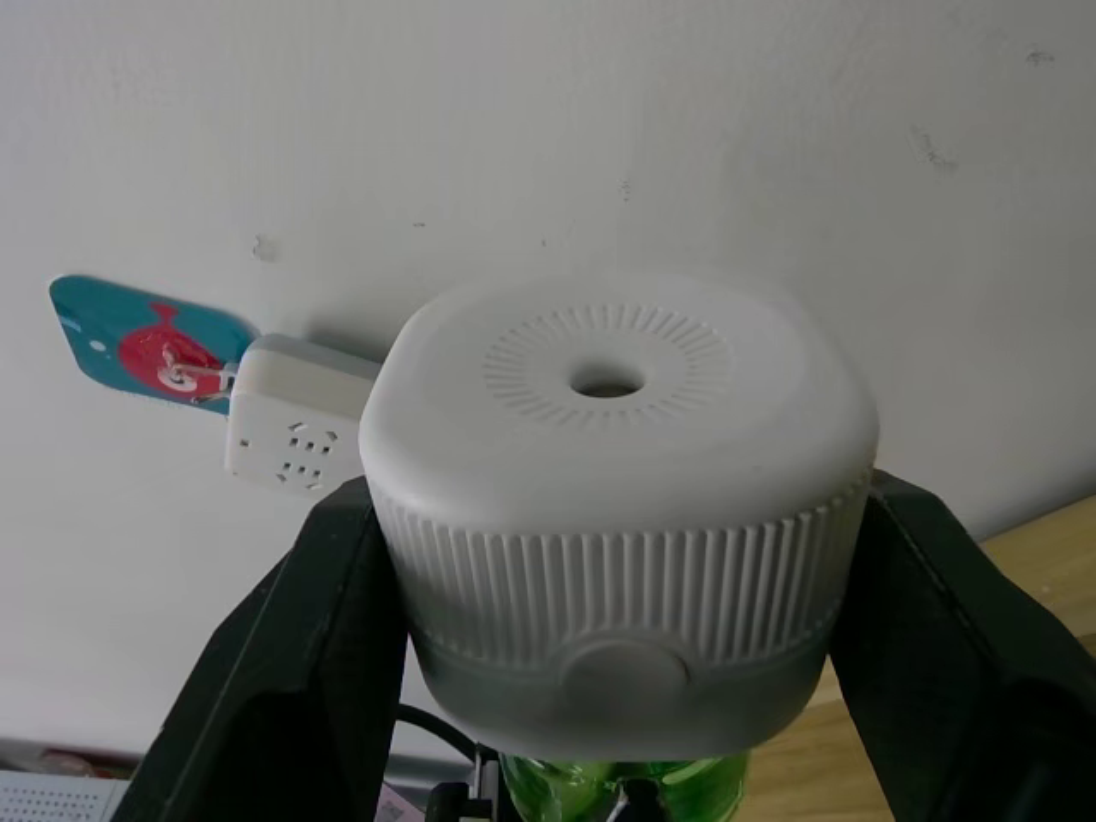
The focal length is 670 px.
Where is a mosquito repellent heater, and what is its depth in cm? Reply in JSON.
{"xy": [617, 516], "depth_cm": 6.1}
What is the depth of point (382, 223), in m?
0.23
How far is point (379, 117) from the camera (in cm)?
20.4
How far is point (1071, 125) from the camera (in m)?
0.18
